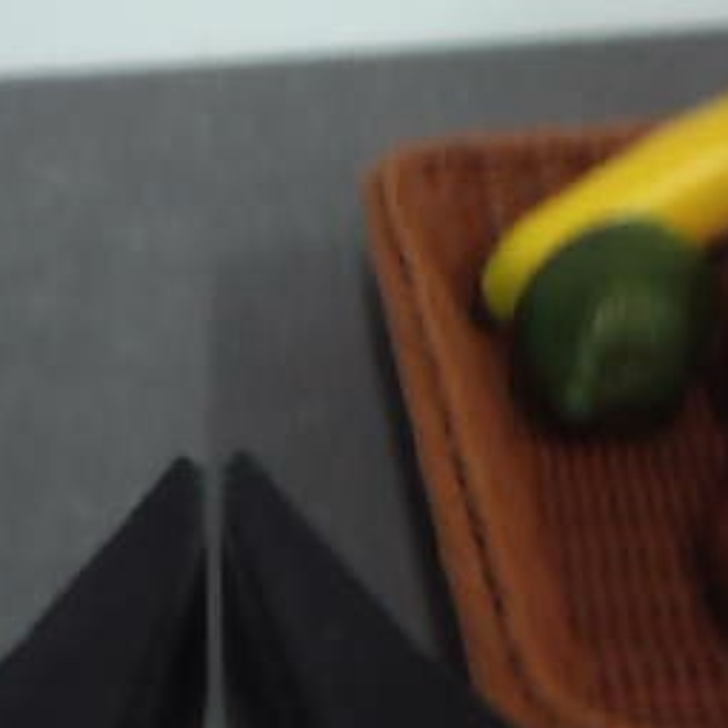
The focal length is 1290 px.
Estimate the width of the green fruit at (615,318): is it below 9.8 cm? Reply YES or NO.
YES
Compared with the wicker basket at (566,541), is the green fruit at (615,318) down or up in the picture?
up
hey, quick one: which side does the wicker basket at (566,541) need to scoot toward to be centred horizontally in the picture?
left
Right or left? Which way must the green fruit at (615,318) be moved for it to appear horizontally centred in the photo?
left
